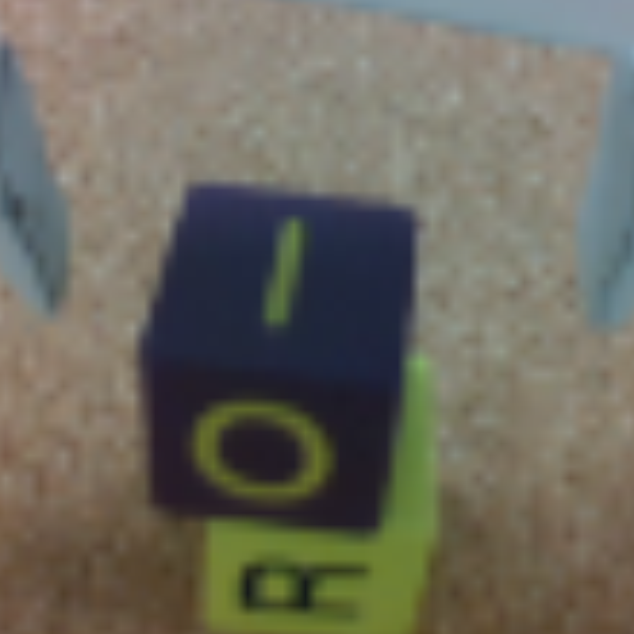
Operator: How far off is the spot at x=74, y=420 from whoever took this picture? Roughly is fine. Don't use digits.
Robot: twenty-three centimetres
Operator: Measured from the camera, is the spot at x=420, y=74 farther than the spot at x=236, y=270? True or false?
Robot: true
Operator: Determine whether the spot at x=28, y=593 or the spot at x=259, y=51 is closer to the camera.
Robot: the spot at x=28, y=593
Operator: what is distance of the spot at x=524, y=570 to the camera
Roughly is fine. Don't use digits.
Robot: twenty-two centimetres
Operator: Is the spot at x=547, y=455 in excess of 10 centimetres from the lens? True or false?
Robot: true
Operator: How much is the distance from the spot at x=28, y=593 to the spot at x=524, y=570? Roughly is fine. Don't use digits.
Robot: eight centimetres
